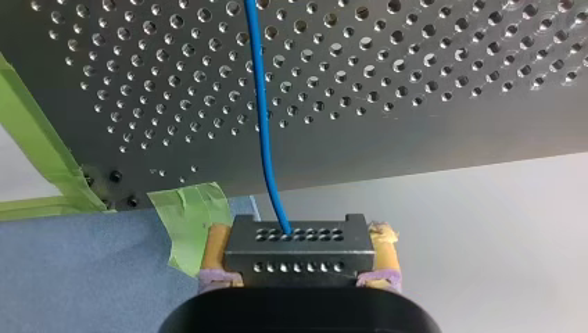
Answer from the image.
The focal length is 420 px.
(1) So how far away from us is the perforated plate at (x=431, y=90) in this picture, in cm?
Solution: 29.6
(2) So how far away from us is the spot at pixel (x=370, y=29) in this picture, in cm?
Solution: 27.1
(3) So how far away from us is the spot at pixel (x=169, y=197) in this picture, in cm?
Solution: 38.1
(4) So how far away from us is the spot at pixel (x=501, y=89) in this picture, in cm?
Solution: 29.0
